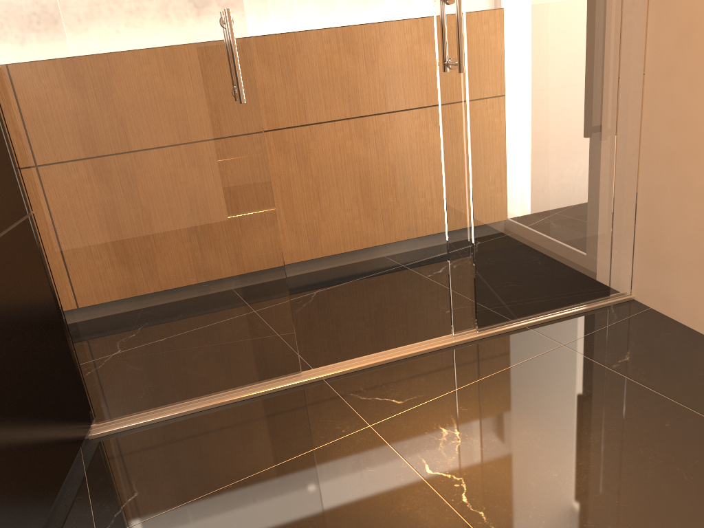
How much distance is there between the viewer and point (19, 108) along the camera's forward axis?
2058 millimetres

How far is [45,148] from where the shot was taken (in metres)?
2.12

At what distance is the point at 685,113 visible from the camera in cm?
255

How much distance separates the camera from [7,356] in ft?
6.15

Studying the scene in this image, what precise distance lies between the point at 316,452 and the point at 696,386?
1.48 metres

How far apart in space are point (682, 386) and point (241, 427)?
5.66 ft

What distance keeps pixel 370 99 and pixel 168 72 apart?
170cm

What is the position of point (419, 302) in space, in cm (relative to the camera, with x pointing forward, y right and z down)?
(333, 37, 21)

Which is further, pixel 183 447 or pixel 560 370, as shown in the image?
pixel 560 370

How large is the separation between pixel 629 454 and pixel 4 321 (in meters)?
2.06

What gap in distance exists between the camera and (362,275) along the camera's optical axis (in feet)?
12.4

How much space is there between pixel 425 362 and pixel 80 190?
158cm

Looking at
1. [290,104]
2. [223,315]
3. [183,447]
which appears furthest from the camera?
[290,104]

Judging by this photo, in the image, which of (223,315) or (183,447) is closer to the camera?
(183,447)

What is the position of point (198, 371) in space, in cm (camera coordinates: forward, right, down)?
(255, -64, 45)

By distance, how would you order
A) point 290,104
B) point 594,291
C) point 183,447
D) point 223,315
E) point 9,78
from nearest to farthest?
1. point 9,78
2. point 183,447
3. point 223,315
4. point 594,291
5. point 290,104

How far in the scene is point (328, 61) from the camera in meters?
3.51

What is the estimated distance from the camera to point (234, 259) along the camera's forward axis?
2.44 meters

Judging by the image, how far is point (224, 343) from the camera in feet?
8.35

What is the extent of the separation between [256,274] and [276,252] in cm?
12

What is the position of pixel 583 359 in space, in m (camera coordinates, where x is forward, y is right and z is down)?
(2.61, 0.99, 0.41)

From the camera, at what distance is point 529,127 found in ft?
8.60

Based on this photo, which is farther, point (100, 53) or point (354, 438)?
point (354, 438)
